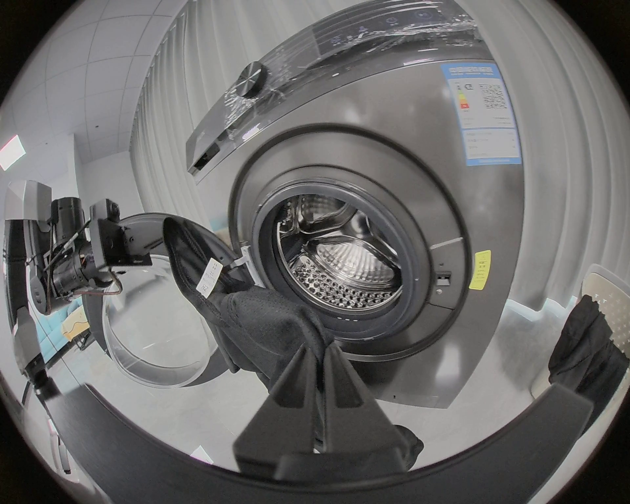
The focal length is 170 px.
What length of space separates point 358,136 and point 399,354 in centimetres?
36.9

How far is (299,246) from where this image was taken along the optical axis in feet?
2.08

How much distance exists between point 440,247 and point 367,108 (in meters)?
0.18

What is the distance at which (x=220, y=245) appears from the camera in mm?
343

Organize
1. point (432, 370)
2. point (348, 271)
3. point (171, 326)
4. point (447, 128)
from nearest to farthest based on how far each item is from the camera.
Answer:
point (447, 128)
point (432, 370)
point (171, 326)
point (348, 271)

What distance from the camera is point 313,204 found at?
59.6cm

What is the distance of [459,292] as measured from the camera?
0.592ft

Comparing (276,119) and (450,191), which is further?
(276,119)

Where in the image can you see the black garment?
(263, 321)

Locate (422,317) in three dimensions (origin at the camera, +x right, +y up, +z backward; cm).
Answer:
(16.8, -10.3, -23.0)

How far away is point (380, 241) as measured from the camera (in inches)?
19.78

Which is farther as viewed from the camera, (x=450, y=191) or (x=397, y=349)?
(x=397, y=349)

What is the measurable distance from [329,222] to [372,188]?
1.241 feet

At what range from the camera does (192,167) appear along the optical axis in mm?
327

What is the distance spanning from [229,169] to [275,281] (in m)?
0.26

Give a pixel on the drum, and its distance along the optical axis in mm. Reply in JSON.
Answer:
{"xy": [342, 255], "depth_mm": 611}

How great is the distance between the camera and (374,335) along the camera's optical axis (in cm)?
29.0

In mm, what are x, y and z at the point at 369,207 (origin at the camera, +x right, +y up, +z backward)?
(67, 55, -199)

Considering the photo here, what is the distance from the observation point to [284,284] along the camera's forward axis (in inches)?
16.44
